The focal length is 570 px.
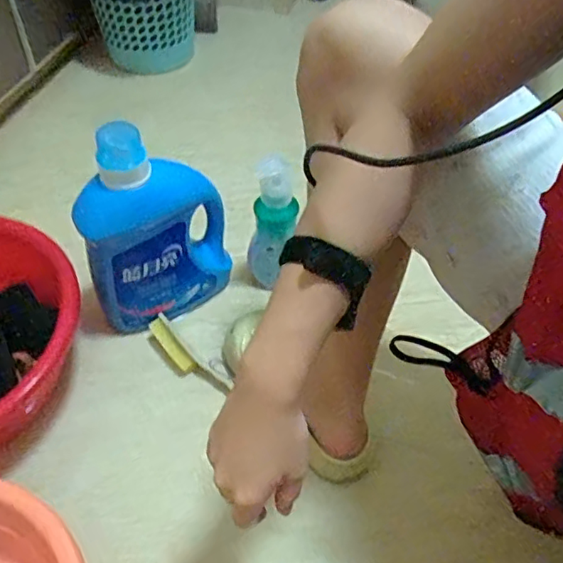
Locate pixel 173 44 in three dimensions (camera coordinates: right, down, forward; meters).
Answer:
(-0.226, -0.497, 1.186)

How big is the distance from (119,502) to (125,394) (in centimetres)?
13.9

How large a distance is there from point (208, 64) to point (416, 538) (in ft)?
3.757

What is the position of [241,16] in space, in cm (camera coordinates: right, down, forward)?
(-9.8, -64.7, 138.2)

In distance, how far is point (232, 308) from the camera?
2.772 feet

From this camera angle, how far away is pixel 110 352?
78.8 cm

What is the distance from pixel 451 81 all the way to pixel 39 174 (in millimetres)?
1005

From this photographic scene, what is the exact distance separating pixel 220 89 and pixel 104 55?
33.2 cm

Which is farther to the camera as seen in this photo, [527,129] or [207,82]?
[207,82]

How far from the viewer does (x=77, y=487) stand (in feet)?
2.177

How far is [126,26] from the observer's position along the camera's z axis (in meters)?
1.095

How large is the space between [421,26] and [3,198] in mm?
953

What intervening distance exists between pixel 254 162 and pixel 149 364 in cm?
81.8

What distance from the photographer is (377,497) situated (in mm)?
672

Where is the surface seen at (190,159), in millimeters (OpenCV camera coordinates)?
(-229, -305, 1414)

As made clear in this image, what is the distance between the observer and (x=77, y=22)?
1.107 metres

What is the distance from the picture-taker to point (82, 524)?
641 millimetres

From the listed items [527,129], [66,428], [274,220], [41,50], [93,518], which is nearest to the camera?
[527,129]

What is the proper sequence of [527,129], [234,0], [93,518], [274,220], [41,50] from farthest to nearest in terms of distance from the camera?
[234,0]
[41,50]
[274,220]
[93,518]
[527,129]

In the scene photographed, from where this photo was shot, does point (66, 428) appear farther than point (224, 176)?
No

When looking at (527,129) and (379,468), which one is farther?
(379,468)

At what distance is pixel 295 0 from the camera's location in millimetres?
1490

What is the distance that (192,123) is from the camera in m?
1.416
